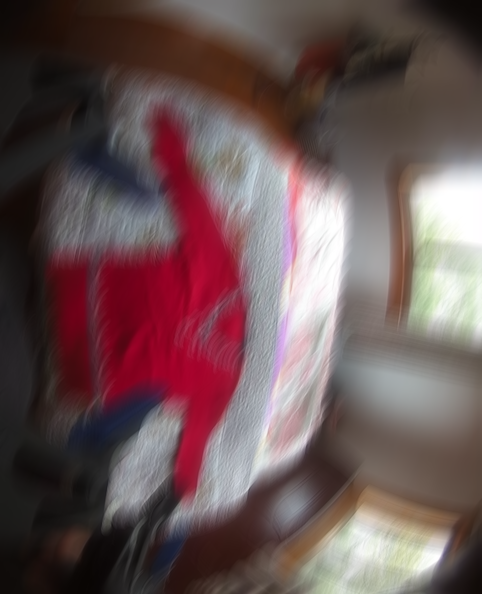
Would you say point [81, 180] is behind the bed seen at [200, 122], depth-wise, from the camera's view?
no

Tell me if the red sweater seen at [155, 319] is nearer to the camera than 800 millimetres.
yes

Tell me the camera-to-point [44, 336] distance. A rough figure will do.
438 millimetres

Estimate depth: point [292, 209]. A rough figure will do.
1008 millimetres

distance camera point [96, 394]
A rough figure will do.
474 millimetres

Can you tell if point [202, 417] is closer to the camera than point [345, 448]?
yes

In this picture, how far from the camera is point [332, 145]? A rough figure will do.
1756 millimetres

